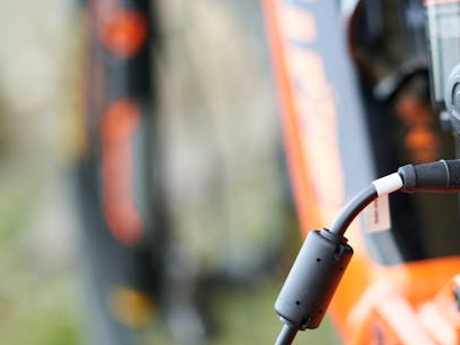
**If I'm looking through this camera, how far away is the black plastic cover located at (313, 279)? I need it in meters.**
0.458 m.

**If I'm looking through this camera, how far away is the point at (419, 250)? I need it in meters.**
0.599 m.

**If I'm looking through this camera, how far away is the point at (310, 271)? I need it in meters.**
0.458 m.

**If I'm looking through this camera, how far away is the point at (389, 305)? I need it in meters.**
0.573 m.

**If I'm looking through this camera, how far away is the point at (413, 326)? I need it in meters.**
0.547 m.

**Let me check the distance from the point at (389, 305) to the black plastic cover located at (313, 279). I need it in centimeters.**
About 12.1 cm.

